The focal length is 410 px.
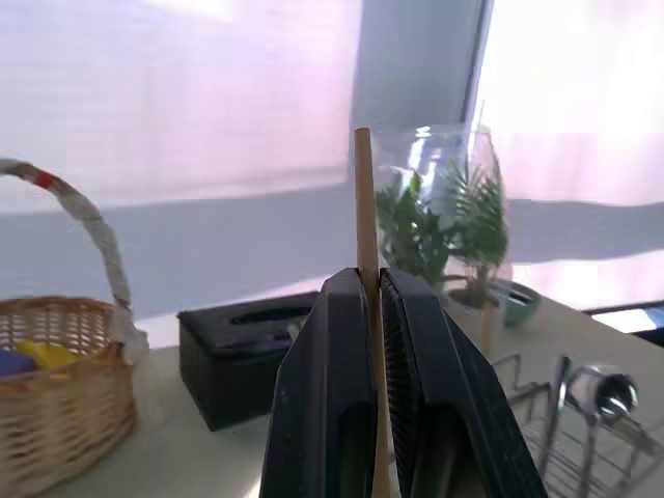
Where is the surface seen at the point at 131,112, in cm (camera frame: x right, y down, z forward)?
(-30.0, -20.7, 61.2)

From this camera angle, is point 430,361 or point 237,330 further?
point 237,330

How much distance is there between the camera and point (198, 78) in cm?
63.2

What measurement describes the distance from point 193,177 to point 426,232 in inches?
15.30

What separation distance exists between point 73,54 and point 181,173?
0.701 feet

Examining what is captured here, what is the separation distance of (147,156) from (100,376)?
402mm

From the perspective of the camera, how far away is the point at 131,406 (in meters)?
0.384

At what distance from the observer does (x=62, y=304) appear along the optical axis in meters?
0.442

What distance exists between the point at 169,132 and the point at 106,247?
36.1 cm

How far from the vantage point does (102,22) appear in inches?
22.04

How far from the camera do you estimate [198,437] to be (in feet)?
1.337

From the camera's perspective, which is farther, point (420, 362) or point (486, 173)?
point (486, 173)

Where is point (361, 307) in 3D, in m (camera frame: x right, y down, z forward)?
(0.005, 0.010, 0.074)

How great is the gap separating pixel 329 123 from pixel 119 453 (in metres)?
0.595

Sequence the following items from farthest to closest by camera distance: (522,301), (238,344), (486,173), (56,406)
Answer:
(522,301), (486,173), (238,344), (56,406)

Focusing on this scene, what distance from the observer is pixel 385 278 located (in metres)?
0.094

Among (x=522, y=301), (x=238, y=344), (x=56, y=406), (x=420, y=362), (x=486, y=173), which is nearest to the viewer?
(x=420, y=362)

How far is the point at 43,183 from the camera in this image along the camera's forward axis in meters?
0.321

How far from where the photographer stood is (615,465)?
1.358 feet

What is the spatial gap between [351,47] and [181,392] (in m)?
0.616

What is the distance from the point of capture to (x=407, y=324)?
0.231 feet

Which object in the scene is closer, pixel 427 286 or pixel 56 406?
pixel 427 286

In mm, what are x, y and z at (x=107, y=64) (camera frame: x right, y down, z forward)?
(-320, -265, 580)
